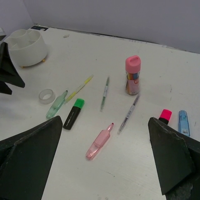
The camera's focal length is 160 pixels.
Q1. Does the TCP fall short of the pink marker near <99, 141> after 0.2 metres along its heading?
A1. No

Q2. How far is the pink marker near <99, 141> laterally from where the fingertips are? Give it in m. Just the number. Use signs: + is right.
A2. -0.026

